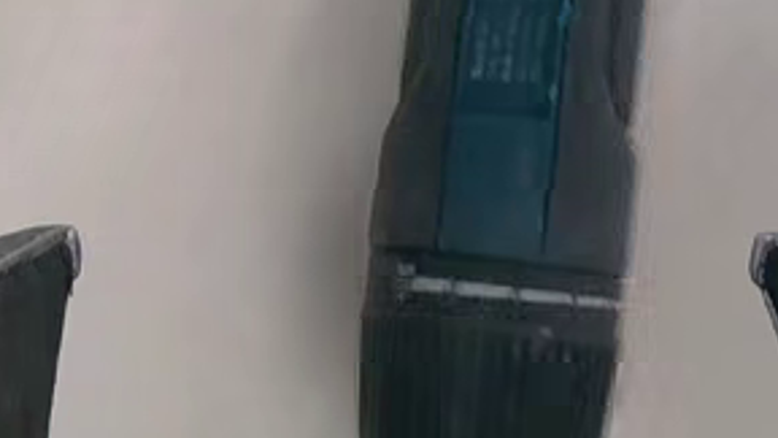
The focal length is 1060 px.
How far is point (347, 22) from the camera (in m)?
0.186
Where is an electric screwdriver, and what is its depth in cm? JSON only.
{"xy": [528, 12], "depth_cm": 14.6}
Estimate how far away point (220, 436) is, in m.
0.180
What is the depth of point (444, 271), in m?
0.141
